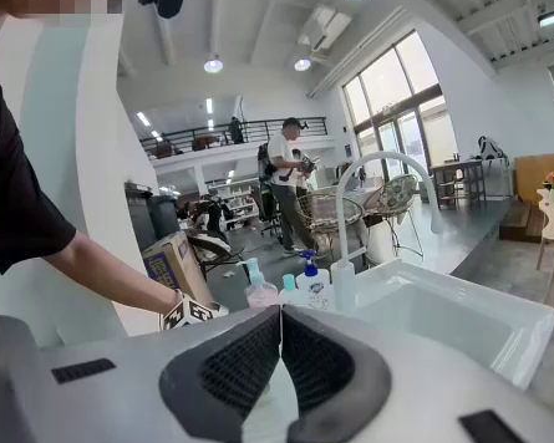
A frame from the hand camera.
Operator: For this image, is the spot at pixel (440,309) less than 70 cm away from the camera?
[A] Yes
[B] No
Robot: A
